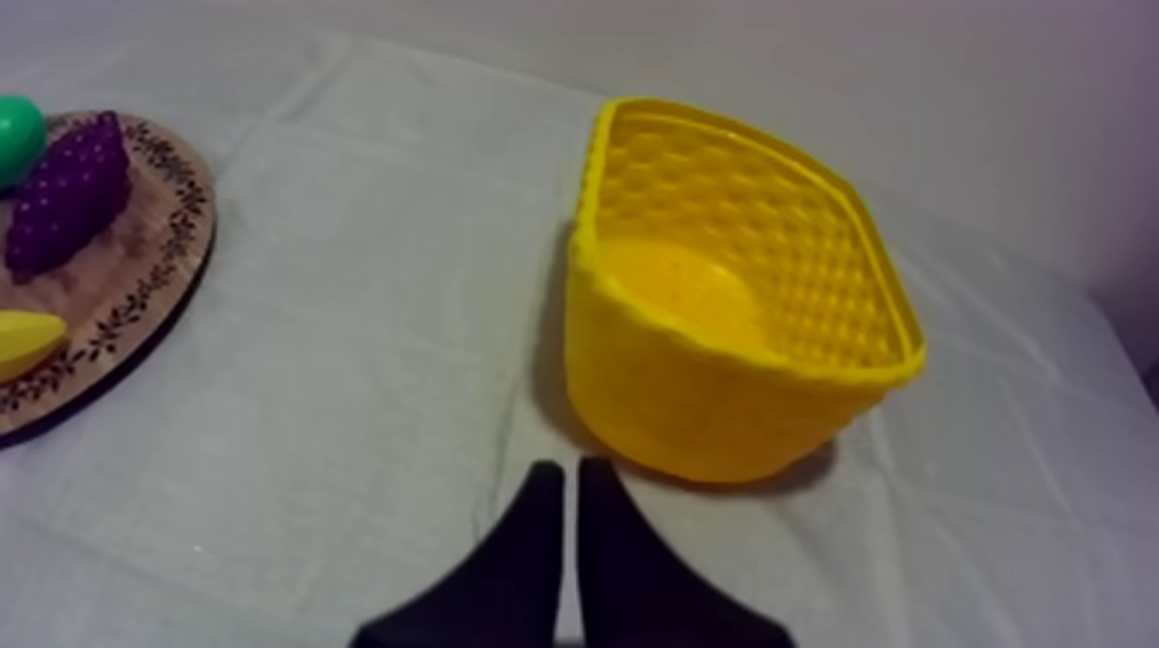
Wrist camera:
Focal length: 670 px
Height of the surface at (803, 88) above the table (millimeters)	74
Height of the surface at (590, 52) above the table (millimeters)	37
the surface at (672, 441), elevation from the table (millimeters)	32
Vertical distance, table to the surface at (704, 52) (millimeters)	72
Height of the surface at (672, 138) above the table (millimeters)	83
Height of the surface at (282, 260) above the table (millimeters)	0
